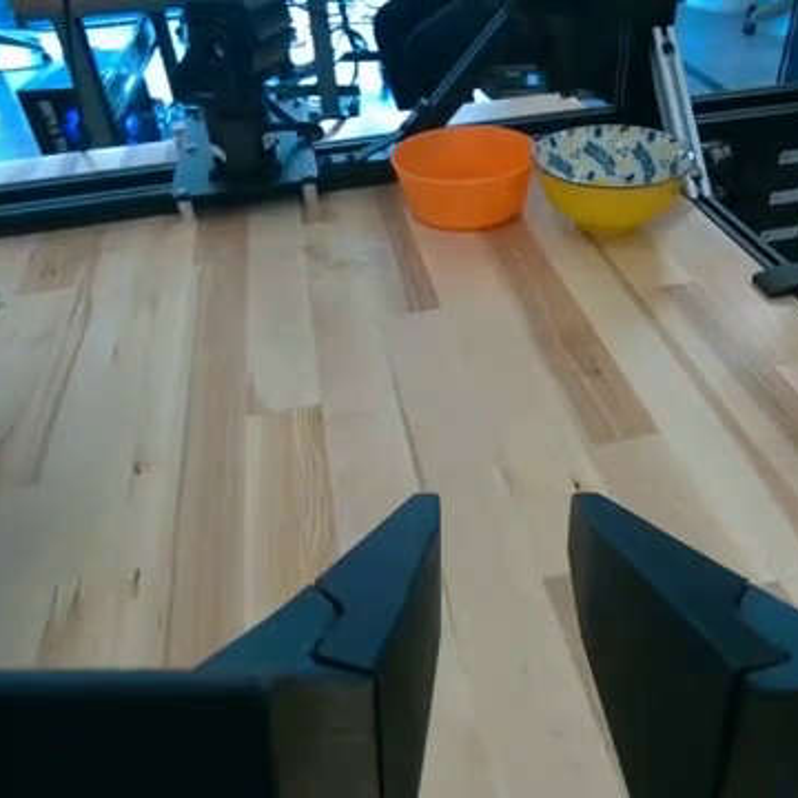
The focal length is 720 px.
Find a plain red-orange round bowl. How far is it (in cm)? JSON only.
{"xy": [446, 200], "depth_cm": 55.8}
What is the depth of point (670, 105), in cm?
61.5
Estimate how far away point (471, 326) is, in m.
0.47
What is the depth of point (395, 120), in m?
0.74
